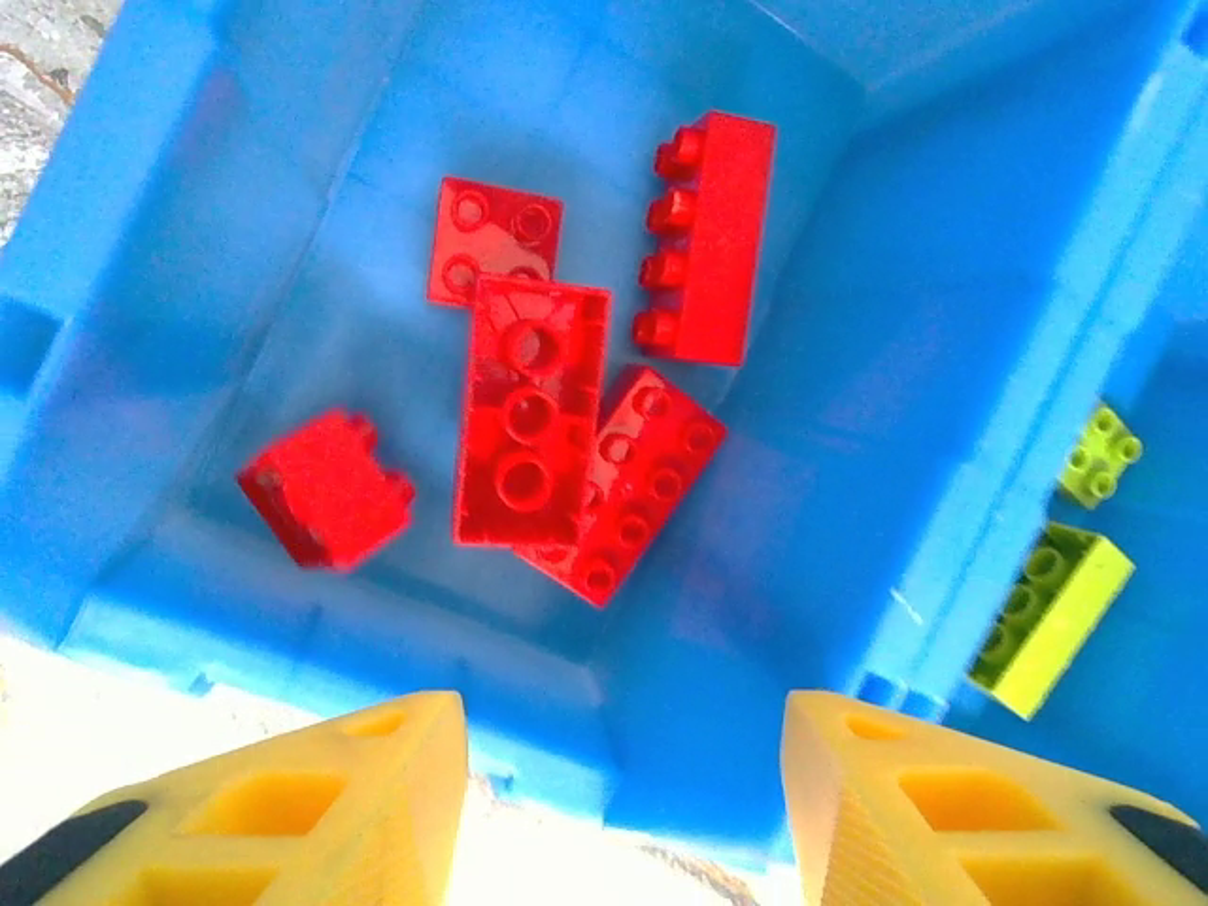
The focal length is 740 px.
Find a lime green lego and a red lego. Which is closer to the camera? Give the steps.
Lime green lego: at (1076, 570), depth ≈ 24.2 cm
Red lego: at (706, 221), depth ≈ 19.3 cm
Comparison: 19.3 < 24.2
Closer: red lego
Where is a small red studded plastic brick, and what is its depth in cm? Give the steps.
Position in the image: (493, 231)
Edges: (435, 239), (555, 254)
Span in pixels = √((555 − 435)² + (254 − 239)²) = 121 px
Real span ≈ 3.1 cm
Distance = focal length × real span / span in pixels = 740 × 3.1 / 121 = 19.0 cm
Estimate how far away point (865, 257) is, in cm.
19.1
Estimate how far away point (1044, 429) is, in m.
0.133
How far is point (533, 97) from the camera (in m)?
0.206
